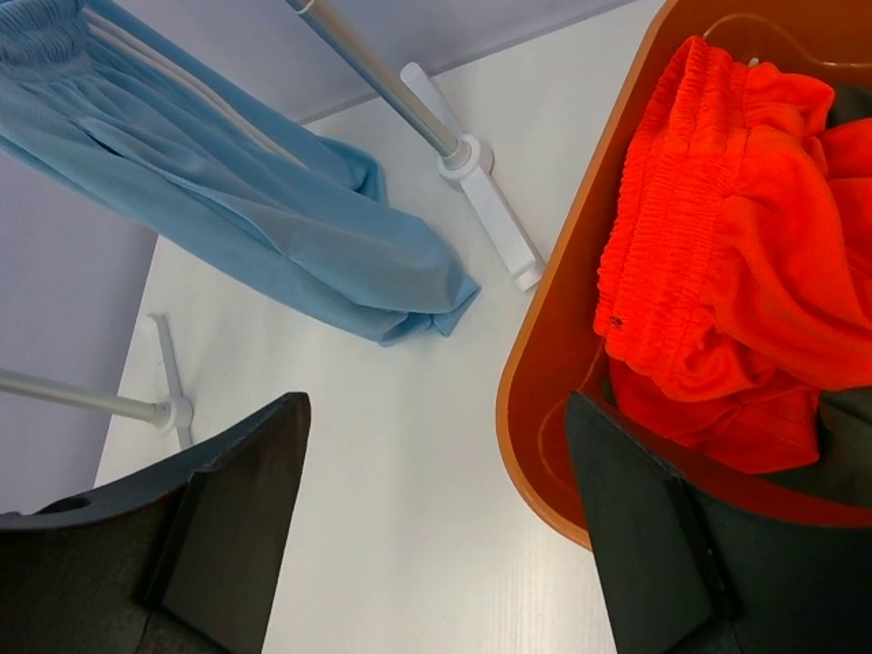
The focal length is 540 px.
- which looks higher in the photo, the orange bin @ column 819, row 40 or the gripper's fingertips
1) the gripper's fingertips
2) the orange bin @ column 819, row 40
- 2)
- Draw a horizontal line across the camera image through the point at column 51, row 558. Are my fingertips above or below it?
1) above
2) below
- 1)
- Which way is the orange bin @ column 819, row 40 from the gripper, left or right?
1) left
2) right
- 2)
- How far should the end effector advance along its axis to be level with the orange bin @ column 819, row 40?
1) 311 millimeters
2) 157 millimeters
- 1)
